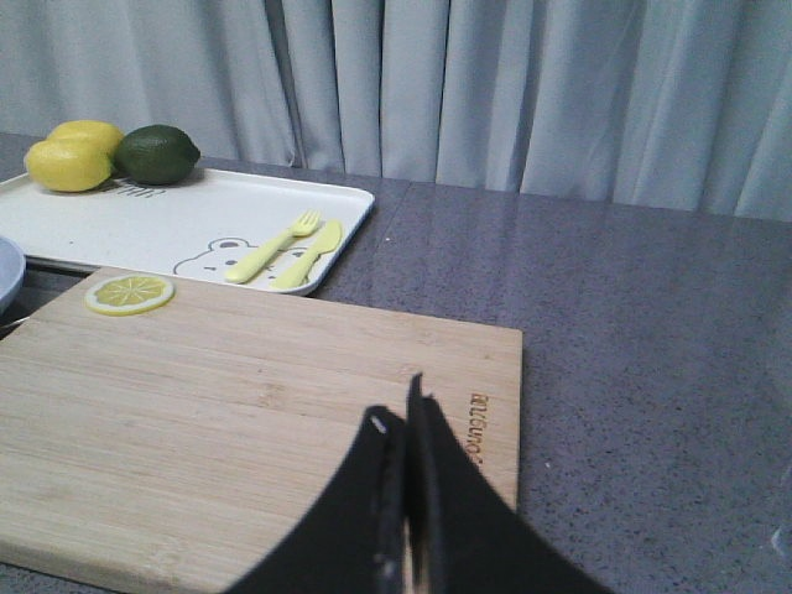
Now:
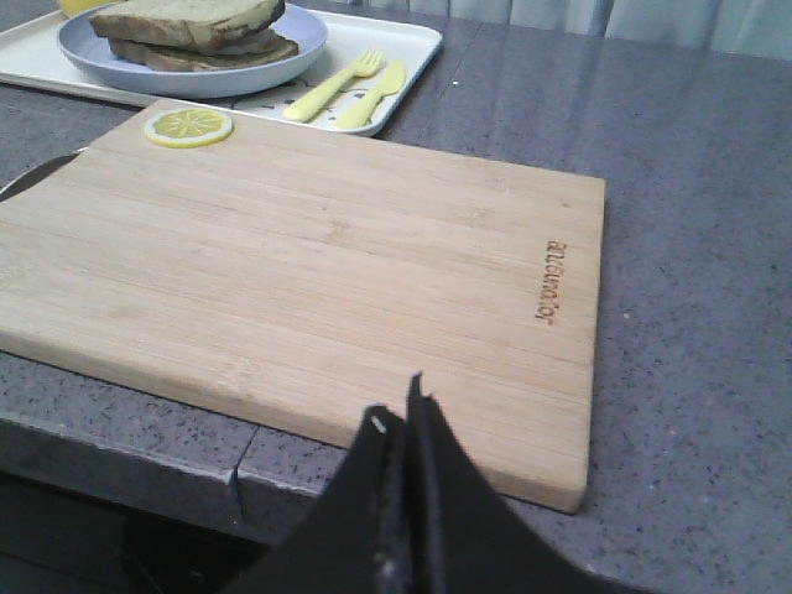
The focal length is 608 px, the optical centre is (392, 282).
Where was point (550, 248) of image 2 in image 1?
[473, 401]
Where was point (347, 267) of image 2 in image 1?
[279, 432]
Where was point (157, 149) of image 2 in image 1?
[98, 317]
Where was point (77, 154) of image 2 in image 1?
[16, 325]
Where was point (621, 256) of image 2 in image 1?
[541, 404]
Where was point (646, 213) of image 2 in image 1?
[562, 360]
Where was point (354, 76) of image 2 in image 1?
[293, 235]
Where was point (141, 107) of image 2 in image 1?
[87, 273]
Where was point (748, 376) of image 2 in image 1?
[661, 522]
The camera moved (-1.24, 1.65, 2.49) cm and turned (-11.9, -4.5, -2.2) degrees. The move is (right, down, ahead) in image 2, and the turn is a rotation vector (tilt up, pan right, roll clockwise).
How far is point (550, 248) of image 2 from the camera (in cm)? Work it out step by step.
Match in image 1: (473, 401)
Lens distortion: small
Without the rotation = (473, 401) rotated by (11.9, 4.5, 2.2) degrees = (518, 278)
Parallax in x = 518 - 550 = -32 px
Pixels from centre = 518 - 392 = 126 px
Depth = (focal length * move right - pixels from centre * move ahead) / parallax = (608 * (-1.24) - 126 * 2.49) / (-32) = (-753.92 - 313.74) / (-32) = -1067.66 / (-32) = 33.4 cm
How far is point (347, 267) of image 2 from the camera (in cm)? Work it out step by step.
Match in image 1: (279, 432)
Lens distortion: small
Without the rotation = (279, 432) rotated by (11.9, 4.5, 2.2) degrees = (327, 298)
Parallax in y = 298 - 267 = 31 px
Pixels from centre = 298 - 282 = 16 px
Depth = (focal length * move down - pixels from centre * move ahead) / parallax = (608 * 1.65 - 16 * 2.49) / 31 = (1003.2 - 39.84) / 31 = 963.36 / 31 = 31.1 cm
